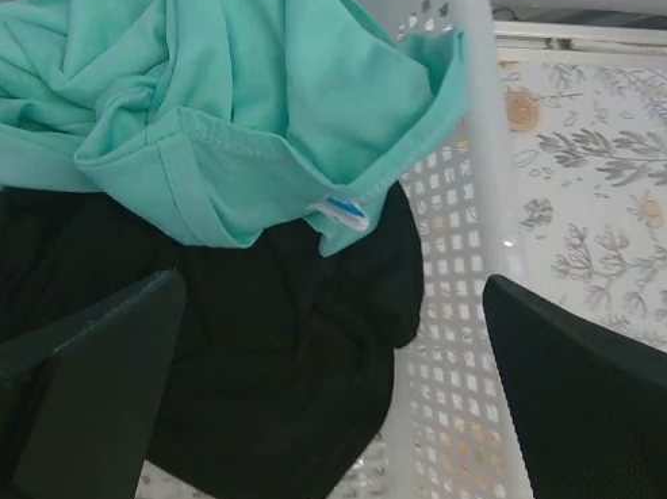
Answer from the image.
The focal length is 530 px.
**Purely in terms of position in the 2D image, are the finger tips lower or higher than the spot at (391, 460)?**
higher

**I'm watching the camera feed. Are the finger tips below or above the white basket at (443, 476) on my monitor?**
above

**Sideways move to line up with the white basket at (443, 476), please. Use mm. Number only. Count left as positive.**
-56

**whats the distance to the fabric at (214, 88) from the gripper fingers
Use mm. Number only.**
121

